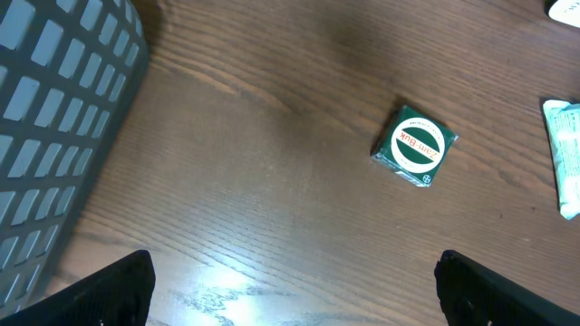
[request] how much do we shift the wrist sideways to center the fingers on the grey plastic basket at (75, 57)
[reply] left by 5.8 inches
[request] How far apart are the fingertips and the small dark green square pack?
[reply] 9.5 inches
[request] In its own camera frame, must the tool tip rise or drop to point straight at the grey plastic basket?
[reply] up
